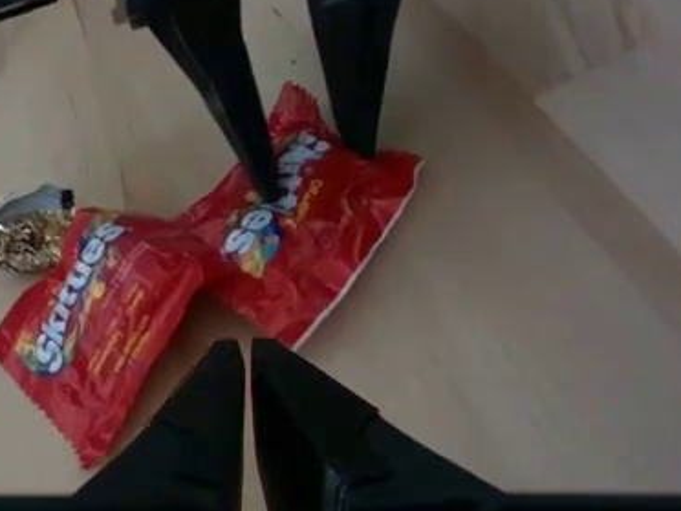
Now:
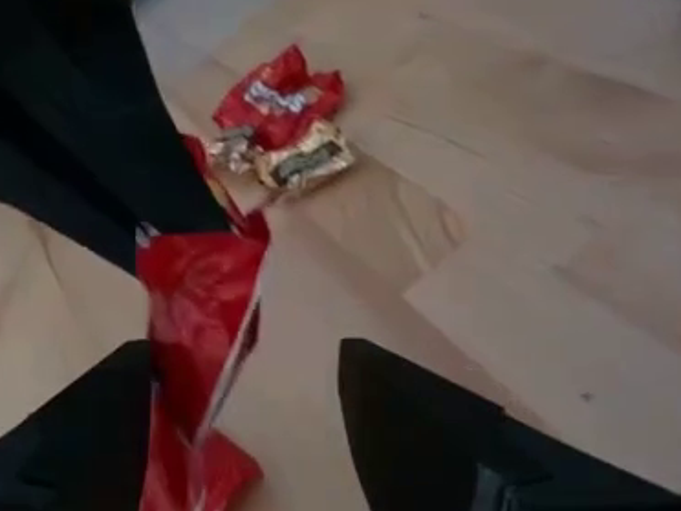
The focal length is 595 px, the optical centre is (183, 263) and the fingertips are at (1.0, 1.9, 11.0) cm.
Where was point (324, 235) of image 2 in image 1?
[443, 15]
